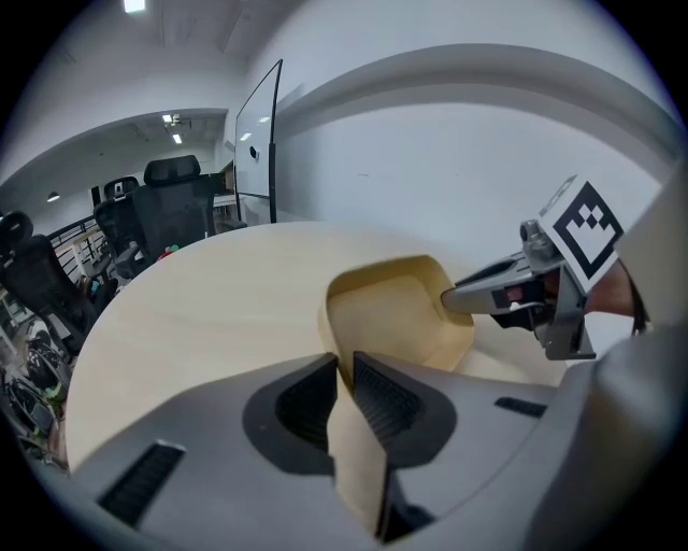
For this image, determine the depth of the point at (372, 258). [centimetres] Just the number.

43.9

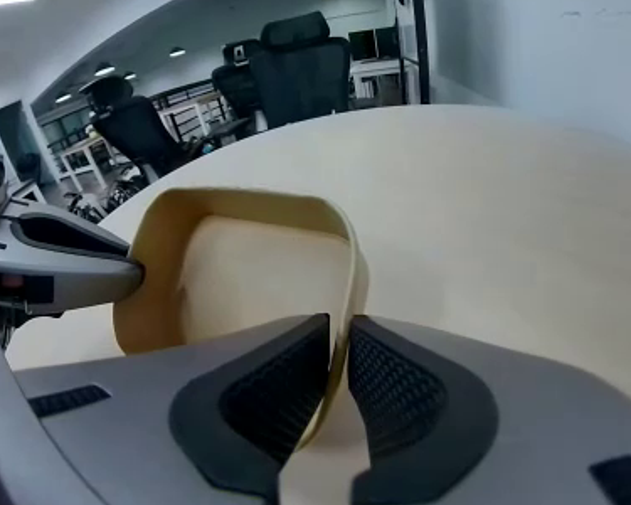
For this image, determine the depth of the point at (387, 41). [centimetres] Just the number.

272.7

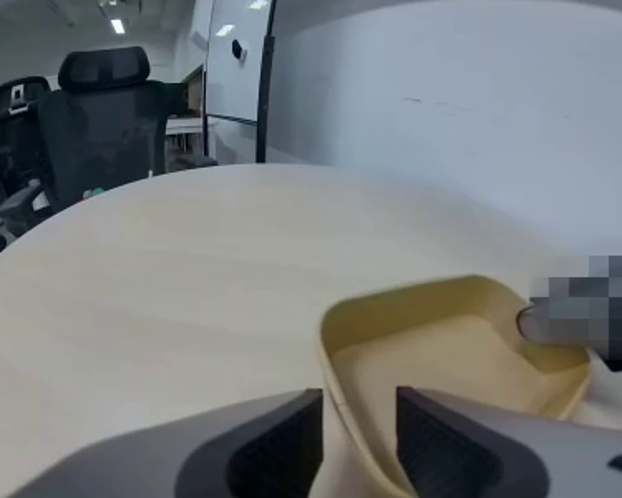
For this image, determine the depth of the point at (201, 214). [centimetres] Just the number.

35.3

